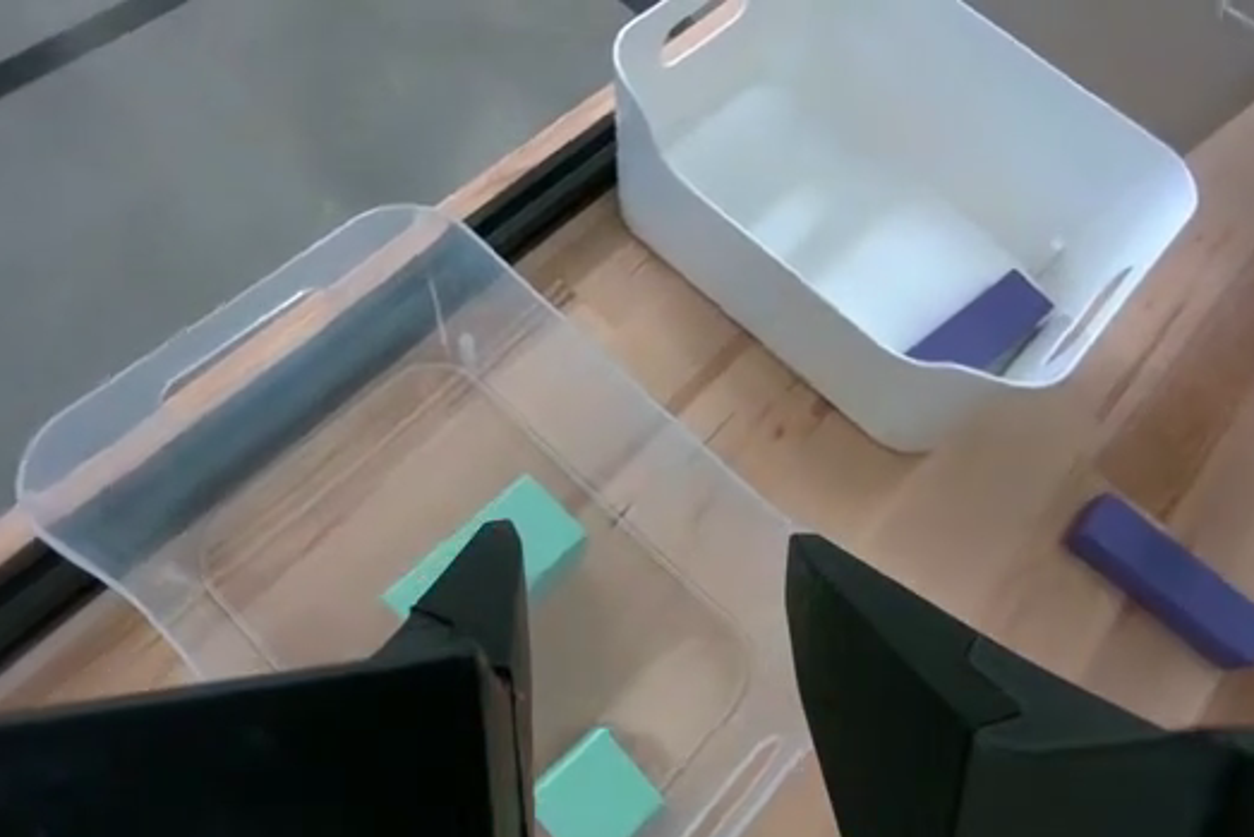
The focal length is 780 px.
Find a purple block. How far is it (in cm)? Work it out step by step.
Location: (984, 322)
Edges: (962, 307), (1006, 364)
Apparent span = √((1006 − 962)² + (364 − 307)²) = 72 px
True span ≈ 3.0 cm
Distance from the camera = focal length × true span / apparent span = 780 × 3.0 / 72 = 32.5 cm
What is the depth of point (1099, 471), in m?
0.326
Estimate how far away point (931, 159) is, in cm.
35.7
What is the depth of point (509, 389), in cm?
30.5
